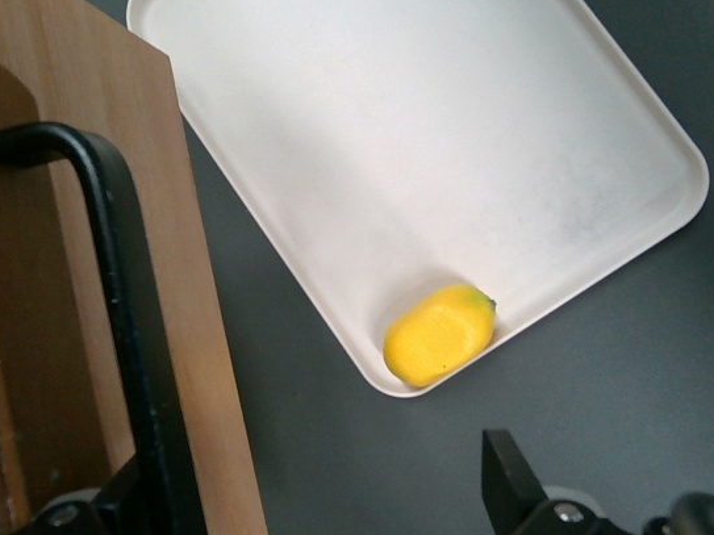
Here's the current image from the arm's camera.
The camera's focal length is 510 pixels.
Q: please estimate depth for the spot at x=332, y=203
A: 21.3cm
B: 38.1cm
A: B: 38.1cm
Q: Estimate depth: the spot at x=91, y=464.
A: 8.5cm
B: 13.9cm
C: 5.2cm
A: B: 13.9cm
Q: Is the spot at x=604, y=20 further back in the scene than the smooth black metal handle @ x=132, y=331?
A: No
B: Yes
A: B: Yes
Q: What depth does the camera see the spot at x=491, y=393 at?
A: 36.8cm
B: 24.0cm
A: A: 36.8cm
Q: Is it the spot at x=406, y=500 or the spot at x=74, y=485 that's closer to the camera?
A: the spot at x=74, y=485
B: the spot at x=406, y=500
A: A: the spot at x=74, y=485
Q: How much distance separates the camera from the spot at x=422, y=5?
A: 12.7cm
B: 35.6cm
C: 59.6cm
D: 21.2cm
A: B: 35.6cm
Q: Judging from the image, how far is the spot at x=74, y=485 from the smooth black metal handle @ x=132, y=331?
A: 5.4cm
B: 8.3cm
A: A: 5.4cm
